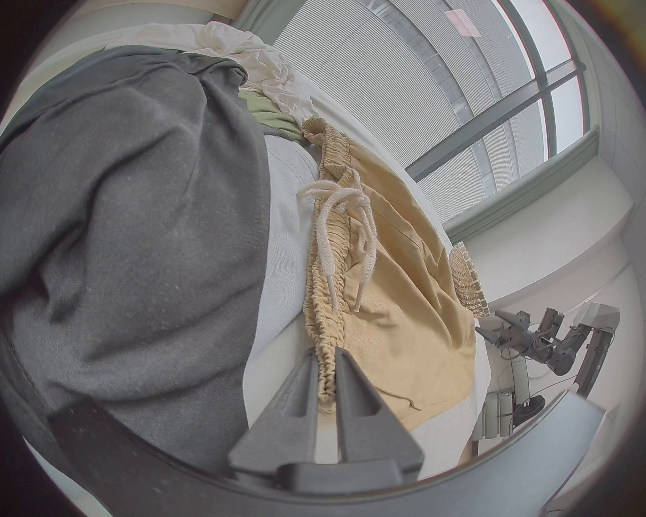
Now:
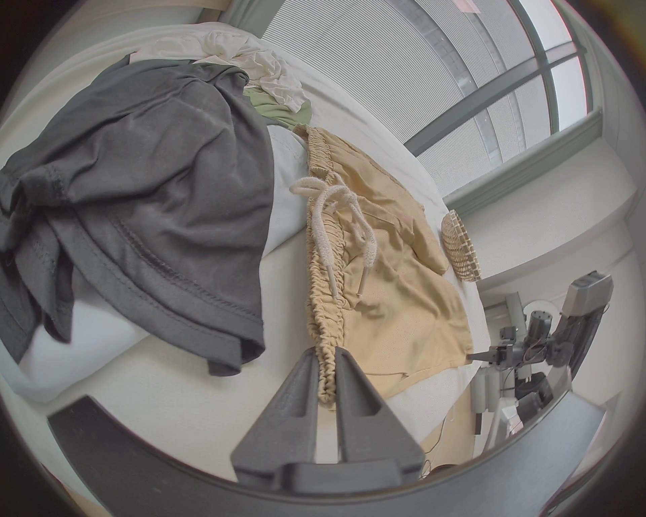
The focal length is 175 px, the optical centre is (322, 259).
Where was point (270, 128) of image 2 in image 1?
[268, 140]
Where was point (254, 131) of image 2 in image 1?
[240, 139]
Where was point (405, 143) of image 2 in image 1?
[405, 168]
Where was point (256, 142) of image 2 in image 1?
[241, 157]
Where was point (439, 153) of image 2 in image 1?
[437, 180]
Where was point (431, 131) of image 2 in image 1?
[431, 158]
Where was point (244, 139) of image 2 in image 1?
[217, 150]
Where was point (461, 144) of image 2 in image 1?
[460, 171]
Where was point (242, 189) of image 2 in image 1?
[198, 264]
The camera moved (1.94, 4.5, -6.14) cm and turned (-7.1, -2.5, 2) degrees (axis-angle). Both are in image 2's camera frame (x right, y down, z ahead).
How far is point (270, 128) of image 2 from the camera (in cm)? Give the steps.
Match in image 1: (268, 140)
Lens distortion: too large to triangulate
Depth ≈ 16.4 cm
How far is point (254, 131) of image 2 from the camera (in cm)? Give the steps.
Match in image 1: (240, 139)
Lens distortion: too large to triangulate
Depth ≈ 12.4 cm
